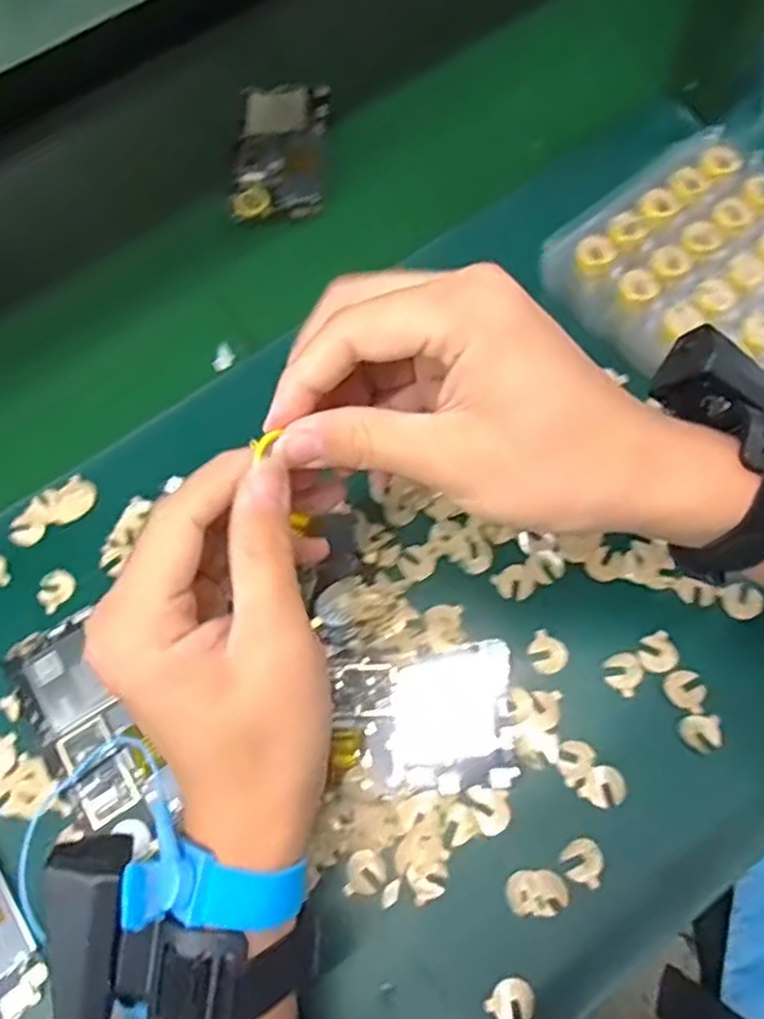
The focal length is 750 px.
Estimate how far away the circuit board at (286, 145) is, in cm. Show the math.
Endpoints: (285, 84), (274, 217)
True size ≈ 9.1 cm
Apparent size = √((285 - 274)² + (217 - 84)²) = 133 px
Distance = focal length · true size / apparent size = 750 · 9.1 / 133 = 51.3 cm
